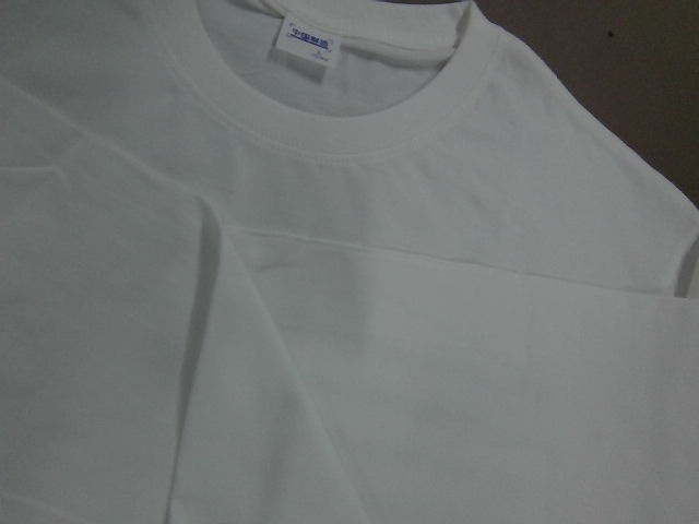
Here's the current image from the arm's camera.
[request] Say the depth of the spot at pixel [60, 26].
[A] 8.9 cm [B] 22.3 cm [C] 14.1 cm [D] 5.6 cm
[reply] B
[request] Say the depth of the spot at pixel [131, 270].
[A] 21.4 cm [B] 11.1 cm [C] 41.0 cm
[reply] A
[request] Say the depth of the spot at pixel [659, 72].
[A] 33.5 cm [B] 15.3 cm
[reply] A
